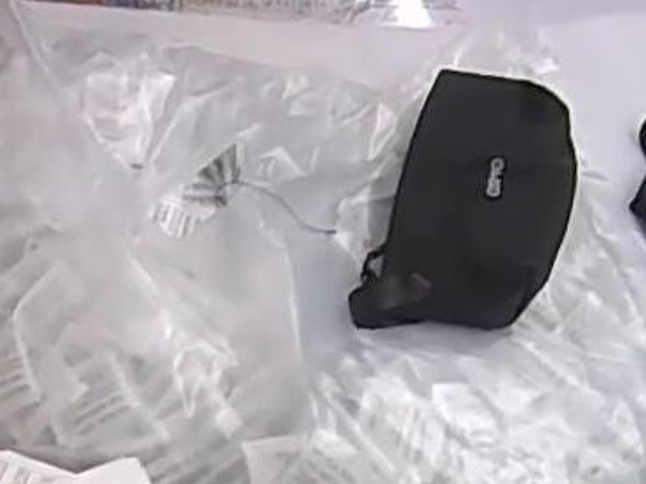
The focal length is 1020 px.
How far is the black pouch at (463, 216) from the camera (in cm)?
58.3
